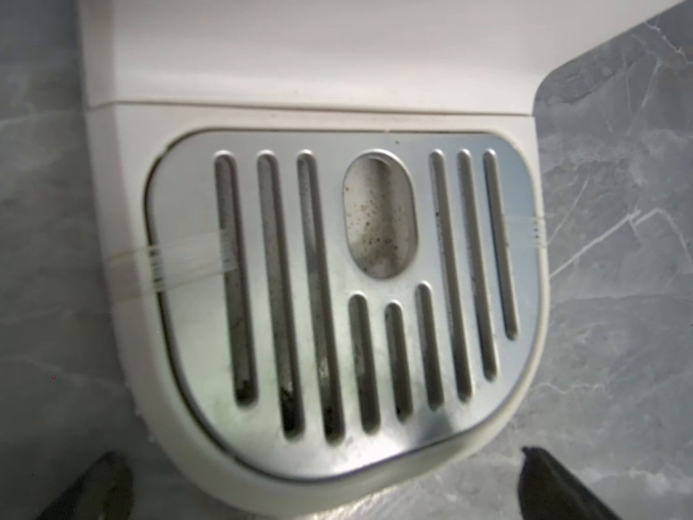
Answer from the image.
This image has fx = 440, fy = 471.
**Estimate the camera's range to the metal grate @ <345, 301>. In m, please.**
It's about 0.097 metres away.

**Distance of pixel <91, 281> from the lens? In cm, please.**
Depth: 9.8 centimetres.

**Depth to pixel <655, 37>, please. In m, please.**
The depth is 0.207 metres.

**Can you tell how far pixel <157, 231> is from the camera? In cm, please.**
About 8.0 centimetres from the camera.

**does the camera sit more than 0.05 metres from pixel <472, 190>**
Yes.

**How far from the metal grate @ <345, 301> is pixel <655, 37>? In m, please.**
It's about 0.211 metres.

